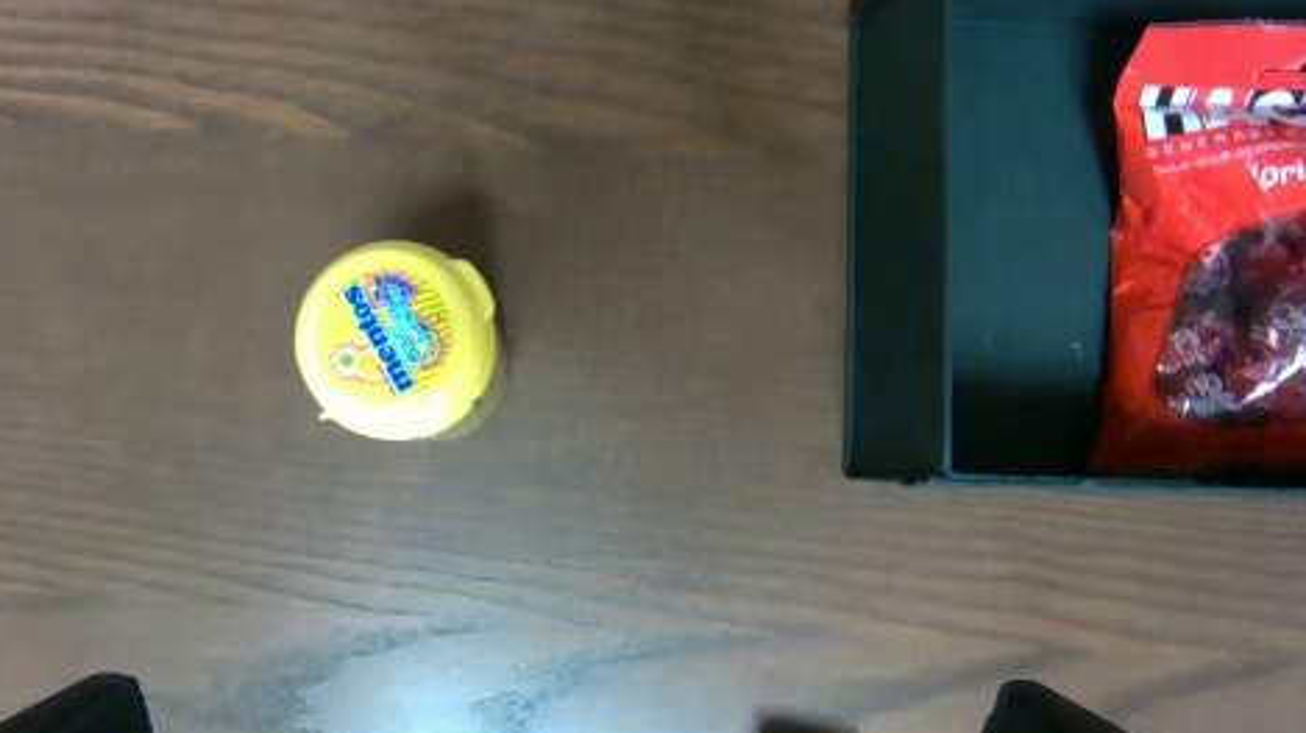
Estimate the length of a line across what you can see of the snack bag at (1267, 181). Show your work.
Real span: about 14.5 cm
Edges: (1267, 26), (1267, 464)
Span in pixels = 464 - 26 = 438 px
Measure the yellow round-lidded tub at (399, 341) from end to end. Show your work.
Real span: about 5.7 cm
Edges: (296, 340), (499, 340)
Span in pixels = 499 - 296 = 203 px
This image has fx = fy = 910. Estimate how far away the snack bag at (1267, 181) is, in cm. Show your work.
Distance from the camera = focal length * real span / span in pixels = 910 * 14.5 / 438 = 30.1 cm
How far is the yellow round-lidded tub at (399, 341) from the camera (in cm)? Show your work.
Distance from the camera = focal length * real span / span in pixels = 910 * 5.7 / 203 = 25.6 cm
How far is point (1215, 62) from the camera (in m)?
0.301
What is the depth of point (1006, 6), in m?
0.334
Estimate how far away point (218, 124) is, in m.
0.349
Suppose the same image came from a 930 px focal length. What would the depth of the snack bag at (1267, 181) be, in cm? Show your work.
Distance from the camera = focal length * real span / span in pixels = 930 * 14.5 / 438 = 30.8 cm
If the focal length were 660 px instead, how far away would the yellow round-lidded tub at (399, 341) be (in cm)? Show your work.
Distance from the camera = focal length * real span / span in pixels = 660 * 5.7 / 203 = 18.5 cm
